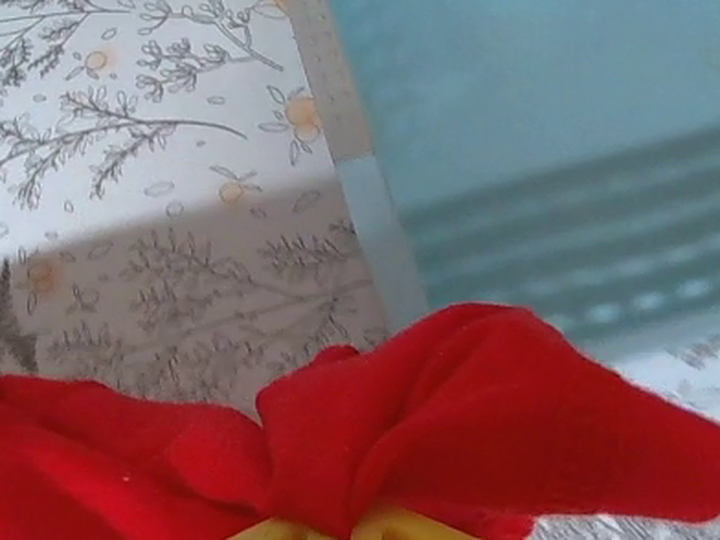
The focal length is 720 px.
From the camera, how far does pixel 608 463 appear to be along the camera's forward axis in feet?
0.335

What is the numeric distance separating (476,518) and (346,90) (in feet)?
0.389

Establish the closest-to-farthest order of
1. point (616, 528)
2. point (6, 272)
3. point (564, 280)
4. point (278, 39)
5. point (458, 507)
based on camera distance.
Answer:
point (458, 507)
point (616, 528)
point (564, 280)
point (6, 272)
point (278, 39)

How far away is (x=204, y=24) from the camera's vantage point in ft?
0.977

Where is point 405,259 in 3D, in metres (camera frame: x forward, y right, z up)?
(0.168, 0.010, 0.002)

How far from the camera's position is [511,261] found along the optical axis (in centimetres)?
25.0

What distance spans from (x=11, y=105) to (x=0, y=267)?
72 millimetres

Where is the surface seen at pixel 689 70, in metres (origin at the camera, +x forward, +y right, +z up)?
(0.267, 0.122, 0.074)

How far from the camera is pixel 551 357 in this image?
10.5 centimetres

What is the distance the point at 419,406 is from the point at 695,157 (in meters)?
0.199

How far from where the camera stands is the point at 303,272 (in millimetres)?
258

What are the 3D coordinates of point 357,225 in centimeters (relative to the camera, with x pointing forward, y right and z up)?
(17.1, -0.1, 1.1)

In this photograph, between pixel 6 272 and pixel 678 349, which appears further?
pixel 6 272

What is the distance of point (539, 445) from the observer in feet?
0.329

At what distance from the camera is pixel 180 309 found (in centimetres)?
25.7

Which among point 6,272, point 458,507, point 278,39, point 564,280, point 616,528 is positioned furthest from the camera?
point 278,39

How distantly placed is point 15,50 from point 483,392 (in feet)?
0.932

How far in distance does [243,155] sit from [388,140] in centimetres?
5.6

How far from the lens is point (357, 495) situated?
0.281 ft

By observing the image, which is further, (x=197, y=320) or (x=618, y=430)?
(x=197, y=320)

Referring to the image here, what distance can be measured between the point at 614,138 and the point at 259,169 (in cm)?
13.1

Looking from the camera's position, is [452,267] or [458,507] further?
[452,267]

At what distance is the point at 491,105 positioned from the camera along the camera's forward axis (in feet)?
0.880
